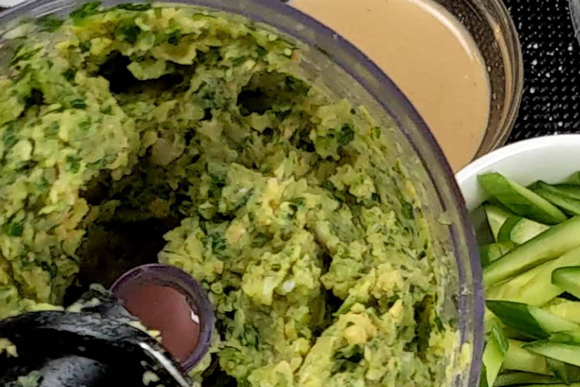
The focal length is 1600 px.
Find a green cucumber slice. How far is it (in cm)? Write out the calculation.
Position in the image: (519, 198)
Endpoints: (478, 176), (563, 220)
Apparent span = √((563 - 478)² + (220 - 176)²) = 96 px
True span ≈ 3.2 cm
Distance from the camera = focal length · true span / apparent span = 1600 · 3.2 / 96 = 53.3 cm
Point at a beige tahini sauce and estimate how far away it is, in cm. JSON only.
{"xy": [414, 54], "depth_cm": 60.3}
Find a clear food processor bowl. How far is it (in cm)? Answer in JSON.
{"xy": [325, 68], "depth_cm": 43.7}
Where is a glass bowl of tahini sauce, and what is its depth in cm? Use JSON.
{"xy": [410, 25], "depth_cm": 60.9}
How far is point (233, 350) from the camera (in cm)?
45.5
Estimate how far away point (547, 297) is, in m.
0.54
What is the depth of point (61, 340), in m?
0.40
